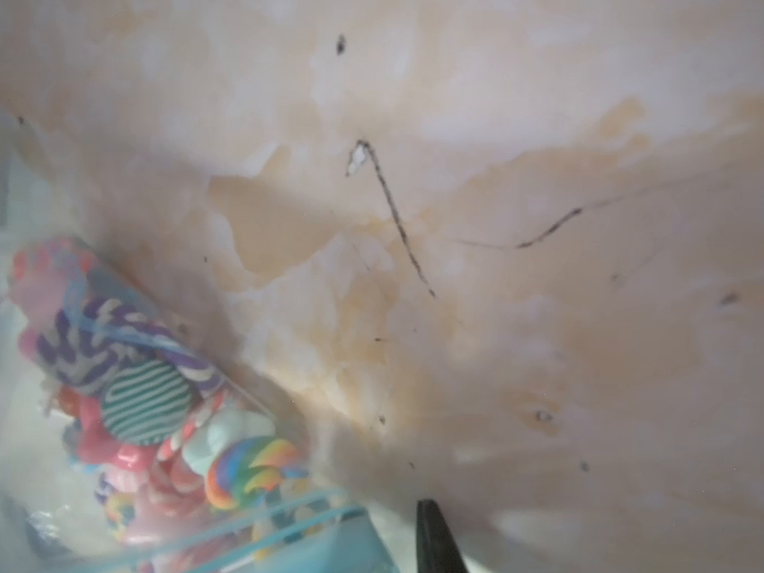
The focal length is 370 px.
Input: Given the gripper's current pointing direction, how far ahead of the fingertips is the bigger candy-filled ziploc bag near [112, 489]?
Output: 1.7 centimeters
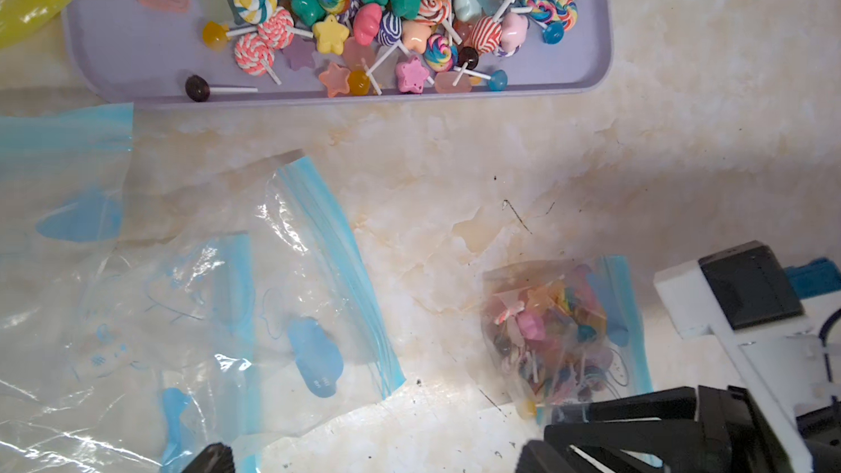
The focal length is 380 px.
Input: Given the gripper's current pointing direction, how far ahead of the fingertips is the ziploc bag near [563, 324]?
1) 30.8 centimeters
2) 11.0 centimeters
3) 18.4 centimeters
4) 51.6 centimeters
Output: 3)
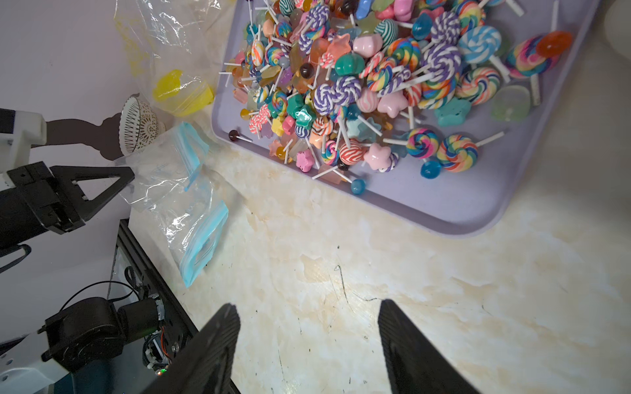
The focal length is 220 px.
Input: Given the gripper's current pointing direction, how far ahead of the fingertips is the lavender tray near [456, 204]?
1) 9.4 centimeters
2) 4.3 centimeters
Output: 1)
